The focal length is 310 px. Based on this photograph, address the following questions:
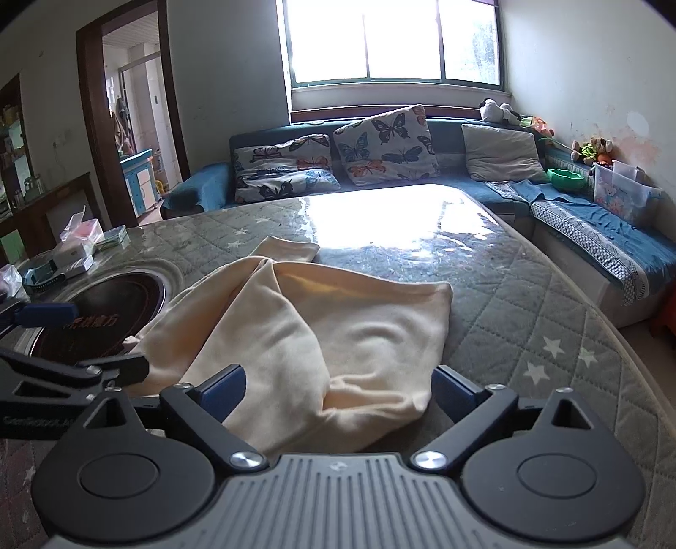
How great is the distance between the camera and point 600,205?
1.33 metres

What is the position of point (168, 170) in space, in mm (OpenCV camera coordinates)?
(-2394, -1711, 3707)

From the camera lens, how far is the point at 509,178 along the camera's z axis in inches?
67.50

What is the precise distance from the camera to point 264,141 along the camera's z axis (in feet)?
5.95

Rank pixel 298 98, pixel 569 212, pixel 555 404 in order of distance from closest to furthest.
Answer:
pixel 555 404 < pixel 569 212 < pixel 298 98

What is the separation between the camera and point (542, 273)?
31.6cm

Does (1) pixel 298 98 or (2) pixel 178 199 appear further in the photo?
(1) pixel 298 98

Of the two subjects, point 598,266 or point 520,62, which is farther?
point 520,62

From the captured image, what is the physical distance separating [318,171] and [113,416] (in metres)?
1.82

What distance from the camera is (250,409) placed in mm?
177

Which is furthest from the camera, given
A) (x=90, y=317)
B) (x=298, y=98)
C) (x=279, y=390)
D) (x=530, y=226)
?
(x=298, y=98)

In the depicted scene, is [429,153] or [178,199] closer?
[178,199]

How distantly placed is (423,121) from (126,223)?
245.7 cm

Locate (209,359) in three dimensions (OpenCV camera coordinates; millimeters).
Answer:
(-85, 45, 192)

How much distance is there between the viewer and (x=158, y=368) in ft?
0.63

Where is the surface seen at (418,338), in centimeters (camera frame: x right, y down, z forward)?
(6.4, 3.7, 24.4)

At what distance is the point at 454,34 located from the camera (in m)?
2.03

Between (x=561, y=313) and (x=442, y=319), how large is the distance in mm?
138

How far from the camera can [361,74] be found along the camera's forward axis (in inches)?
90.21

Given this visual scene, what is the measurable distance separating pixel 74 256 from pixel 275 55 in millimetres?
1879

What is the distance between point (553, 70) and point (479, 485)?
9.394 feet

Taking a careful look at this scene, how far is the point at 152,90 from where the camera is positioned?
3.04 m

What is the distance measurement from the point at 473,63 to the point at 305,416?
3303 mm
